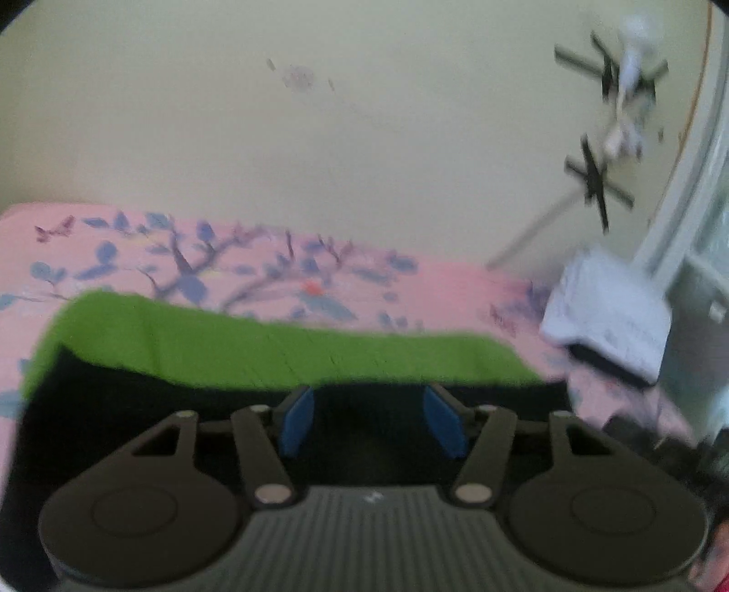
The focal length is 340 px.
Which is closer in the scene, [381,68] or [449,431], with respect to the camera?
[449,431]

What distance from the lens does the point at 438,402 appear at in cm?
12.1

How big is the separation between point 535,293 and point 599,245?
0.576ft

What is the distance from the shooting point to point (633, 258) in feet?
1.904

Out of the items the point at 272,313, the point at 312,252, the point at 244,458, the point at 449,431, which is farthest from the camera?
the point at 312,252

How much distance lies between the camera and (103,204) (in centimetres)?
35.3

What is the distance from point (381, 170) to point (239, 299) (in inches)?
9.83

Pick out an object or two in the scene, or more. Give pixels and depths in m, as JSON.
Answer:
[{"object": "black-and-green garment", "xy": [283, 350], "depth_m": 0.207}, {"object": "sheet", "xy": [447, 291], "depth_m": 0.467}]

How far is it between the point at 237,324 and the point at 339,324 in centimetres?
12.3

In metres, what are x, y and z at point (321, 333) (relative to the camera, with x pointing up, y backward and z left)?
(-0.010, -0.227, 0.030)

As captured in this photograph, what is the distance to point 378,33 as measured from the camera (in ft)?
1.002

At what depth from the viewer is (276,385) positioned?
0.192 meters

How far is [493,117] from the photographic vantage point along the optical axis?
15.25 inches

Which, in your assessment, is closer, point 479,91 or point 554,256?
point 479,91

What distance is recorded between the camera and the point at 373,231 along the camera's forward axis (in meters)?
0.467

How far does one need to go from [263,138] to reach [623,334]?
0.552m

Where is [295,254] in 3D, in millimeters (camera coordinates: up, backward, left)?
(79, -408, 87)

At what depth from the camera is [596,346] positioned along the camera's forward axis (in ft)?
1.333
